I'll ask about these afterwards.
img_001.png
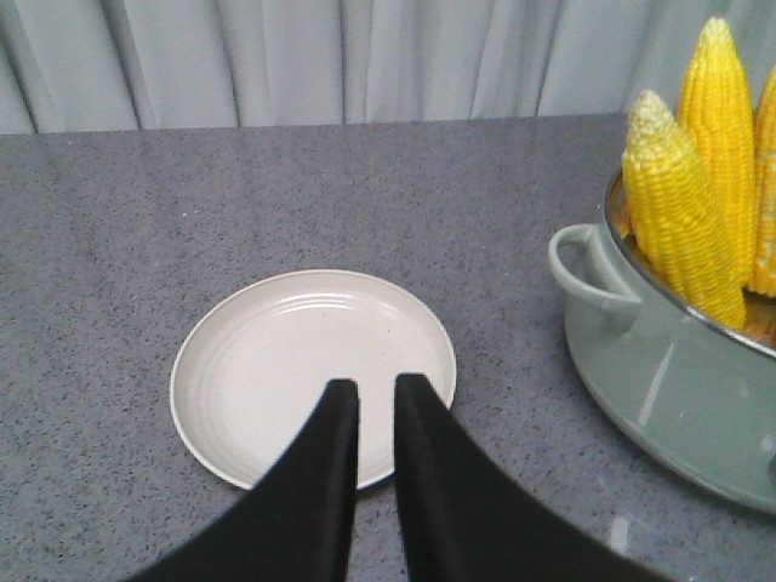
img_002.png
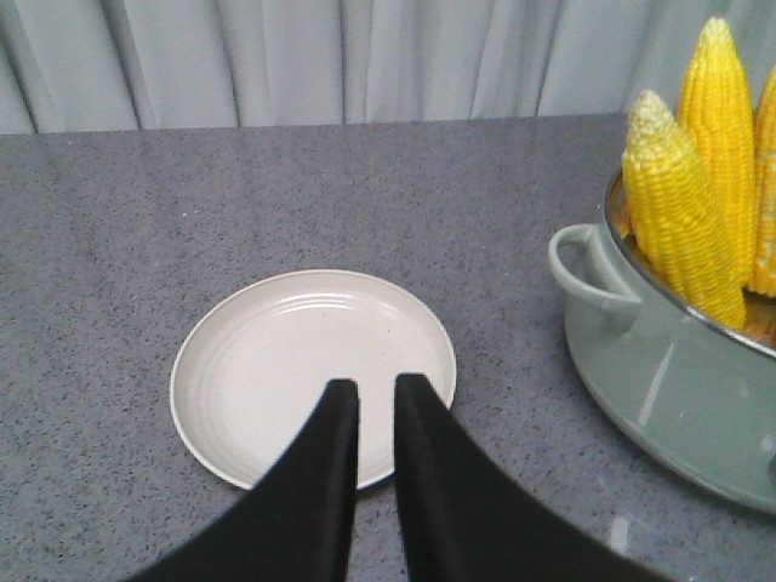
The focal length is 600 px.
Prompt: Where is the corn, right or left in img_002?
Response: Right

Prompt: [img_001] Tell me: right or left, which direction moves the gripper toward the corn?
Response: Right

